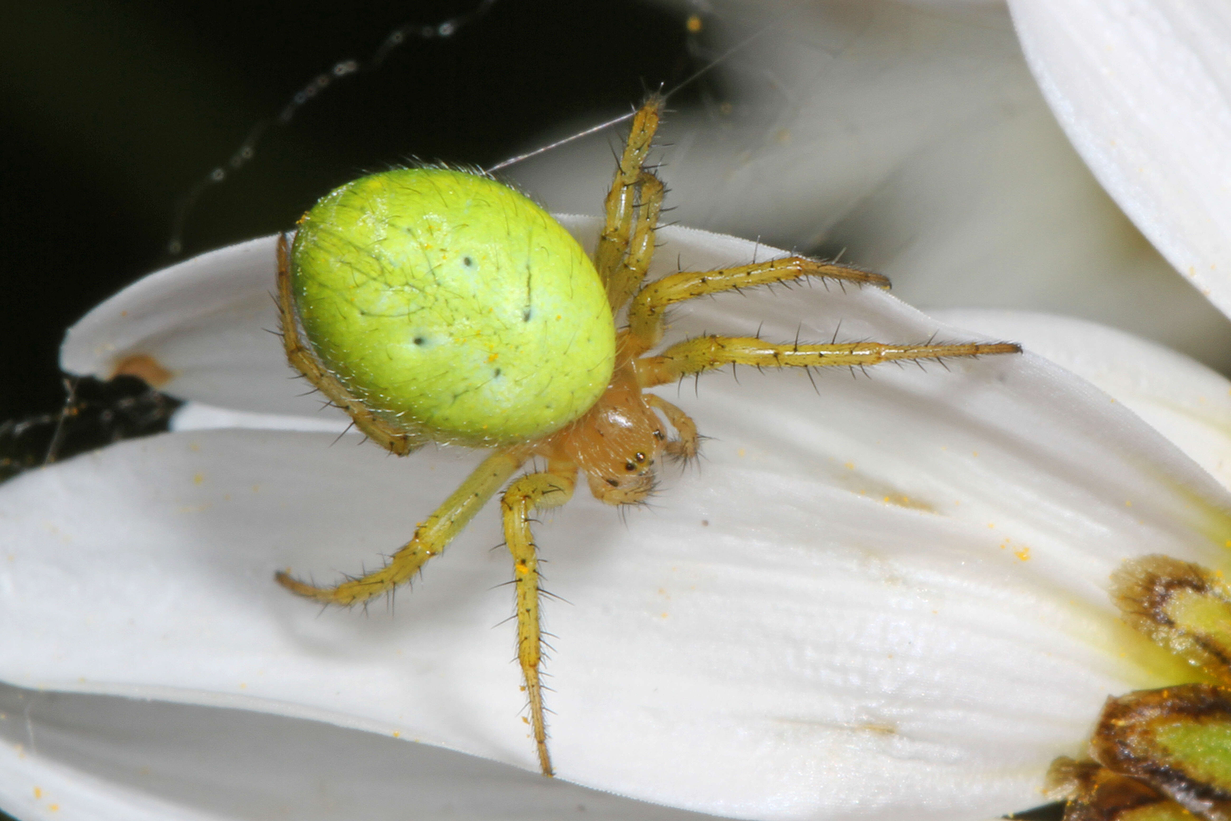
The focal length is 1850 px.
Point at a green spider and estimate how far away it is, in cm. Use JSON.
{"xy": [517, 348], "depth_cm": 3.2}
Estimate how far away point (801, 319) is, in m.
0.030
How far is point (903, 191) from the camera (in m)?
0.038
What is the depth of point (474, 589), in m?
0.033
